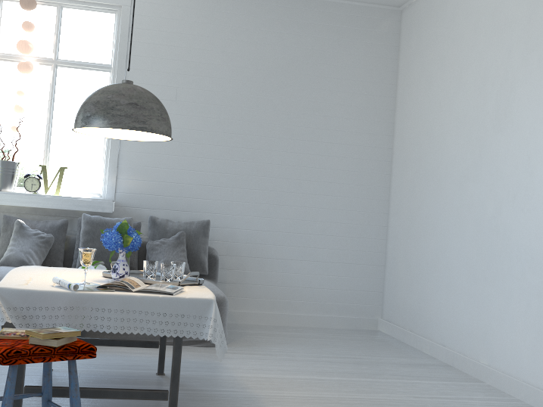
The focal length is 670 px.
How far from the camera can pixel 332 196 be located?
7551mm

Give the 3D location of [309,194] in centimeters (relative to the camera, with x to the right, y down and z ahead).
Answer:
(42, -10, 749)

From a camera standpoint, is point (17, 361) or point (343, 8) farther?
point (343, 8)

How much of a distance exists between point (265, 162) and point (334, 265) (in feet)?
4.54

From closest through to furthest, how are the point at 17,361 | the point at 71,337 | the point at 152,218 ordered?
the point at 17,361 → the point at 71,337 → the point at 152,218

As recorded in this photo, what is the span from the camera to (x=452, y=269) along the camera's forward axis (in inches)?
239

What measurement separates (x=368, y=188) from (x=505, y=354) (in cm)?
288

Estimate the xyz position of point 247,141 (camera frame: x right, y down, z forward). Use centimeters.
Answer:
(-27, -68, 735)

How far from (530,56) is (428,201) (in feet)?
6.40

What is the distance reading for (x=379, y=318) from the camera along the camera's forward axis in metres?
7.64

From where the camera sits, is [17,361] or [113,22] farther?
[113,22]

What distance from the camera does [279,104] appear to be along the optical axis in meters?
7.43

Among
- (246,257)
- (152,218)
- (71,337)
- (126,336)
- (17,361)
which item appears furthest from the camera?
(246,257)

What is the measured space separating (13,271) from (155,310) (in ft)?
3.82

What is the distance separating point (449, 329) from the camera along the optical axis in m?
6.05

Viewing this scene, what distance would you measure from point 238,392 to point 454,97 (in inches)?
136

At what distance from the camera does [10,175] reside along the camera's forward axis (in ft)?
21.7

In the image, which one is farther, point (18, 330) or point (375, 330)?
point (375, 330)

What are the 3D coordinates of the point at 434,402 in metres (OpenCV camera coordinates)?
(1.10, 1.34, 4.62)

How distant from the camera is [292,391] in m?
4.58

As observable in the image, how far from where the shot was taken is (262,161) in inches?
291

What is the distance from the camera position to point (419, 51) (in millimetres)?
7136

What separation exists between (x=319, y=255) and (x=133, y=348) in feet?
8.72
